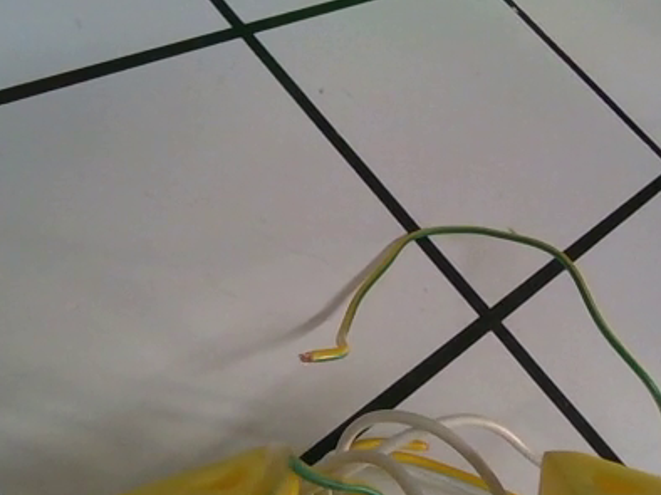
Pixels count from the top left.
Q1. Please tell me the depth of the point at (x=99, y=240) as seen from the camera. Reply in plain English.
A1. The distance between the lens and the point at (x=99, y=240) is 13.7 cm.

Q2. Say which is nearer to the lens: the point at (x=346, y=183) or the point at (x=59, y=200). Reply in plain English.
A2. The point at (x=346, y=183) and the point at (x=59, y=200) differ in depth, and the closer of them is the point at (x=59, y=200).

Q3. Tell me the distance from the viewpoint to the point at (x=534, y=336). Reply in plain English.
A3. In this image, the depth of the point at (x=534, y=336) is roughly 15.3 cm.

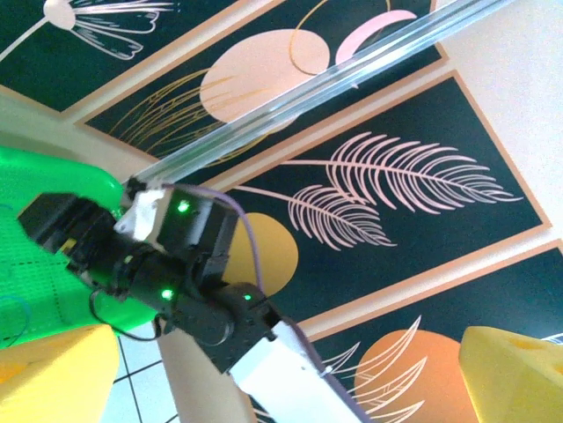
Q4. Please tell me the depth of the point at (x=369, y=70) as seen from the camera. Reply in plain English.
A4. The distance between the lens and the point at (x=369, y=70) is 67.7 cm.

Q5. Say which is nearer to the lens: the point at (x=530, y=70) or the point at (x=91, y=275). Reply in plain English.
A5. The point at (x=530, y=70) and the point at (x=91, y=275) differ in depth, and the closer of them is the point at (x=91, y=275).

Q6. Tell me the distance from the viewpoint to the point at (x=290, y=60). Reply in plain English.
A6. In this image, the depth of the point at (x=290, y=60) is roughly 61.6 cm.

